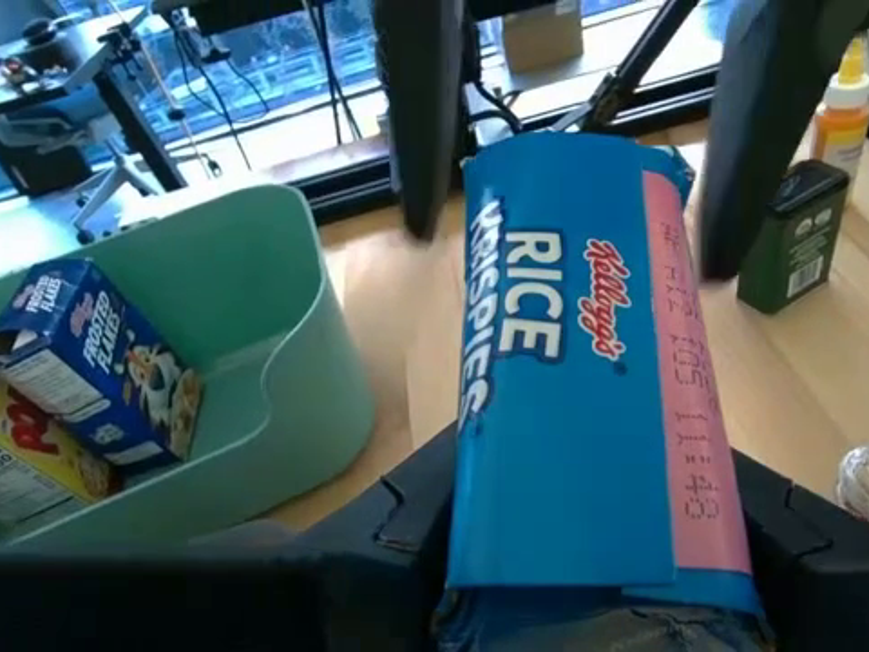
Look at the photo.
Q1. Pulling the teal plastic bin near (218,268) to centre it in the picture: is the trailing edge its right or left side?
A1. left

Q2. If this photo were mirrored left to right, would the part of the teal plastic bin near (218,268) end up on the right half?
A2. yes

